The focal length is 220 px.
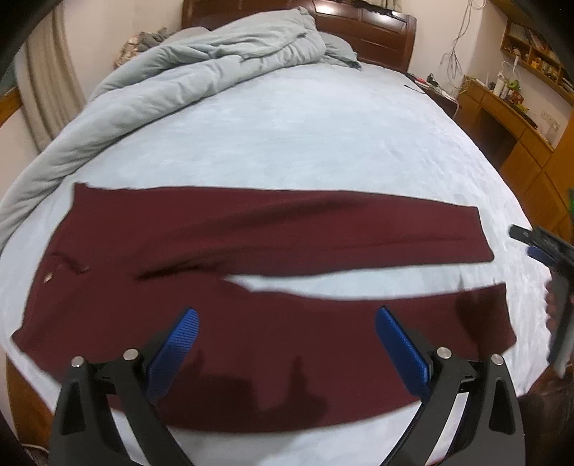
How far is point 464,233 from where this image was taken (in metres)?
0.345

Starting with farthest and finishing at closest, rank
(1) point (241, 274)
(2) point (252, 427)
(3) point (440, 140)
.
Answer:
(3) point (440, 140) > (1) point (241, 274) > (2) point (252, 427)

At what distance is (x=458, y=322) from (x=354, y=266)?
7.90 inches

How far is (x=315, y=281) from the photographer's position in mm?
282

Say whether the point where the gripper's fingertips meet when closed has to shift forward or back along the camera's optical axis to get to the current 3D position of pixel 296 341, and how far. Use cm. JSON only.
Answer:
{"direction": "forward", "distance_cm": 10.3}

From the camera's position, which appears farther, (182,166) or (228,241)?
(182,166)

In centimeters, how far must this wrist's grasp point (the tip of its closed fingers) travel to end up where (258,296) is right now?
13.5

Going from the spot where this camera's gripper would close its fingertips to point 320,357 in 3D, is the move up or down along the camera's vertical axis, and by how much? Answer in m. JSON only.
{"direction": "down", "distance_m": 0.096}

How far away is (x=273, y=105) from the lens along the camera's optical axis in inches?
21.94

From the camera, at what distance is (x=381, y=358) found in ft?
0.735

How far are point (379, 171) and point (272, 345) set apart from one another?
1.287ft

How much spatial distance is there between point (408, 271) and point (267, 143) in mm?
375

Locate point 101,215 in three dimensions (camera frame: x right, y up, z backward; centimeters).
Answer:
(-34.1, 4.9, -30.2)

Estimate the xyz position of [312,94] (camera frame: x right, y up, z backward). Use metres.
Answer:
(0.093, 0.508, -0.632)

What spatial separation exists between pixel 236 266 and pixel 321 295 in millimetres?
115

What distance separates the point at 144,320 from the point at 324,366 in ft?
0.738

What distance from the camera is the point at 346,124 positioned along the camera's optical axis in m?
0.527

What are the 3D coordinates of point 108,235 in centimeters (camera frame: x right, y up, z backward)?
(-29.7, 1.1, -28.4)

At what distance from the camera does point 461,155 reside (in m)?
0.540

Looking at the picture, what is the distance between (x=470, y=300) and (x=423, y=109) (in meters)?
0.904

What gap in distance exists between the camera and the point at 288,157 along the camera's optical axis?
42.2 cm

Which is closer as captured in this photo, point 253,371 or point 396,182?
point 253,371

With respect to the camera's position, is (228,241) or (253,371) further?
(228,241)

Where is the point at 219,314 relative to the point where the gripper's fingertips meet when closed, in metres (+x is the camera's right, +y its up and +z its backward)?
(-0.078, -0.050, -0.112)

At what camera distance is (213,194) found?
350mm

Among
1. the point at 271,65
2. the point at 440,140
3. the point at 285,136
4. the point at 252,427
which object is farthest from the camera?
the point at 271,65

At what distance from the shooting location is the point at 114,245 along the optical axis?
10.90 inches
